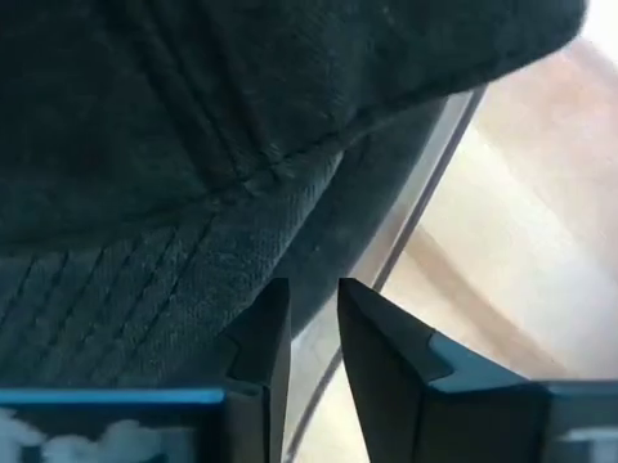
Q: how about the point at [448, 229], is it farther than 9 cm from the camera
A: yes
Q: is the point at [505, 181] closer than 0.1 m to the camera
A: no
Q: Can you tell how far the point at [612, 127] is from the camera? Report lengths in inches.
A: It's 6.9 in away.
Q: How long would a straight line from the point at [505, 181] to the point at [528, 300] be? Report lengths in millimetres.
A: Looks like 53 mm.
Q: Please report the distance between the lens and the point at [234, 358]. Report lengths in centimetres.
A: Looks like 6.4 cm.
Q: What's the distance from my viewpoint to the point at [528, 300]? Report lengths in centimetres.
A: Depth: 18.8 cm.
